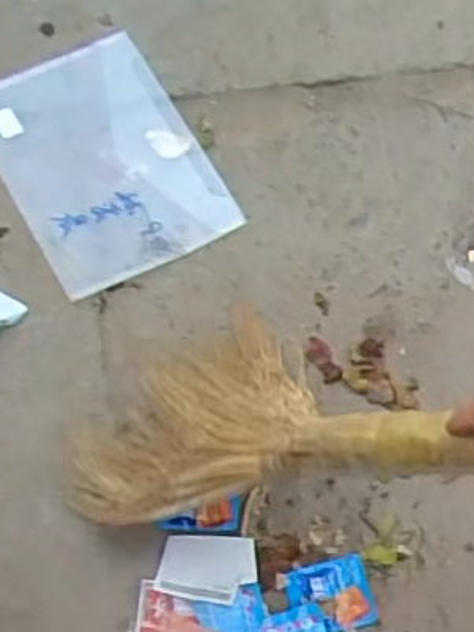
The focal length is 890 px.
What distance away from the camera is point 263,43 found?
1246 millimetres

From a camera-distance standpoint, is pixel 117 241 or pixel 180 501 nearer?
pixel 180 501

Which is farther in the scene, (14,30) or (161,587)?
(14,30)

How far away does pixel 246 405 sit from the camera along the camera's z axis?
890mm

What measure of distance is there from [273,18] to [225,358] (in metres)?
0.534

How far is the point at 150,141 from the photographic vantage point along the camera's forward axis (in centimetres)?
117.9

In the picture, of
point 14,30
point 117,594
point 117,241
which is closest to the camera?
point 117,594

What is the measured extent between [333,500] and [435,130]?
1.717 ft

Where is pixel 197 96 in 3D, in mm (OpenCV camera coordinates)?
(-52, -293, 1215)

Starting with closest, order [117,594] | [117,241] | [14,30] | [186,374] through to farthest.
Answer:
1. [117,594]
2. [186,374]
3. [117,241]
4. [14,30]

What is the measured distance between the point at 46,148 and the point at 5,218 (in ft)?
0.377

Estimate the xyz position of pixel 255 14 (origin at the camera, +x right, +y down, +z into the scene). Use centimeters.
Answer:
(2.7, -41.6, 125.4)

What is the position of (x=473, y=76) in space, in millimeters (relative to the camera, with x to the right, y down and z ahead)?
(326, -331, 1223)

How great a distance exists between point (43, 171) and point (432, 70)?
0.537 meters

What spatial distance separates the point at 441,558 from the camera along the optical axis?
36.00 inches

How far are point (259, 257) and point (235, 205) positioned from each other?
89 millimetres

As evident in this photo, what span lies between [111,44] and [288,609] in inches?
30.61

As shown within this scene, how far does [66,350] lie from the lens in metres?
1.037

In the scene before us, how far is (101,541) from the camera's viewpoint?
0.934 metres

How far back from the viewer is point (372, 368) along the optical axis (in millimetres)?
1001

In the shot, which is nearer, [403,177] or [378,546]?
[378,546]

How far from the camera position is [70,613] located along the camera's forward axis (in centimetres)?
88.4

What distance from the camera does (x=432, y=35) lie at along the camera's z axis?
1.230m
